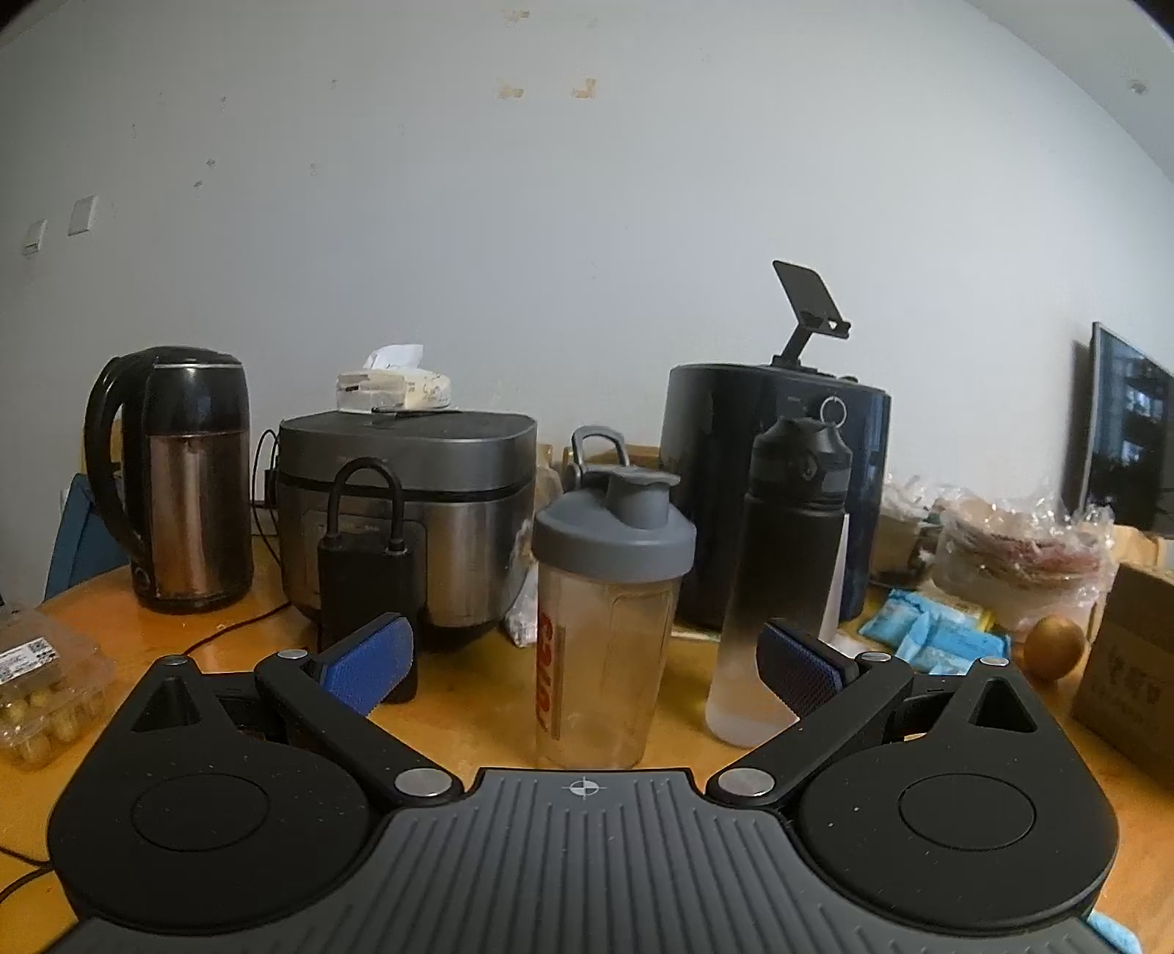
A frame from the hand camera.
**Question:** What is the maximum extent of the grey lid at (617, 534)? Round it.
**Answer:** ~3 inches.

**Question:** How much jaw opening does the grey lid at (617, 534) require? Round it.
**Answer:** ~2 inches.

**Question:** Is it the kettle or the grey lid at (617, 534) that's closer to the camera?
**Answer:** The grey lid.

